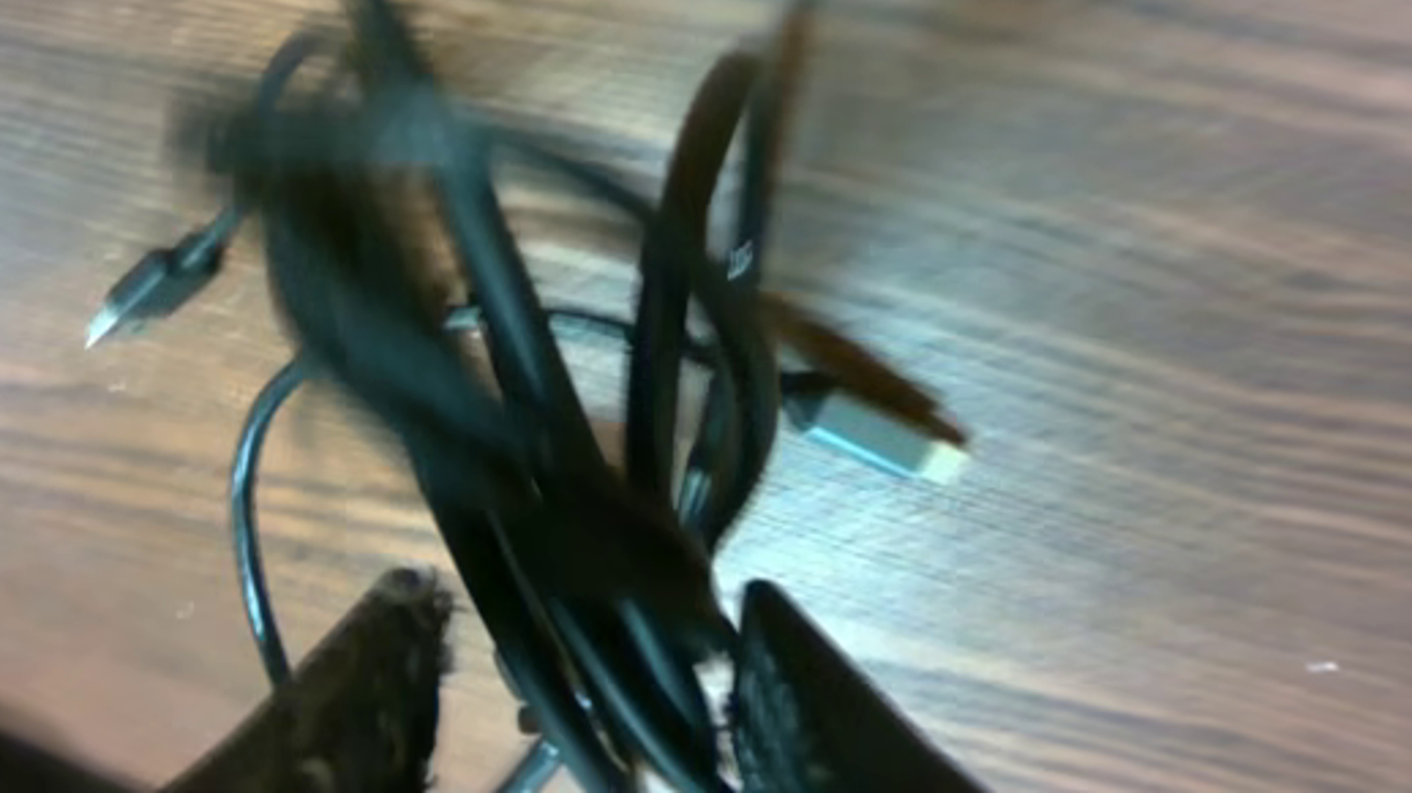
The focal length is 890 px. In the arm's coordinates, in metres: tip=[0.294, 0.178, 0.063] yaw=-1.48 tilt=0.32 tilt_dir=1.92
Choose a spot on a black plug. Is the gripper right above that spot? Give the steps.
Black plug: at (175, 271)
Spot straight below the gripper: (721, 330)
Gap right in the picture ≈ -0.126 m
Gap up in the picture ≈ -0.015 m (measured parallel to the ground, though from here the point appears above the landing spot)
Picture right, in the arm's axes = (cos(yaw), sin(yaw)) = (cos(-1.48), sin(-1.48)) = (0.091, -0.996)
Picture up, in the arm's axes = (-sin(yaw), cos(yaw)) = (0.996, 0.091)
Move = gap right × picture right + gap up × picture up = -0.126 × (0.091, -0.996) + (-0.015) × (0.996, 0.091) = (-0.026, 0.124) m
Target = tip + move = (0.294, 0.178) + (-0.026, 0.124) = (0.268, 0.302) m
Length of the move = √((-0.026)² + 0.124²) = 0.127 m
Lined up (within 0.02 m)? 0.127 ≥ 0.02, so no
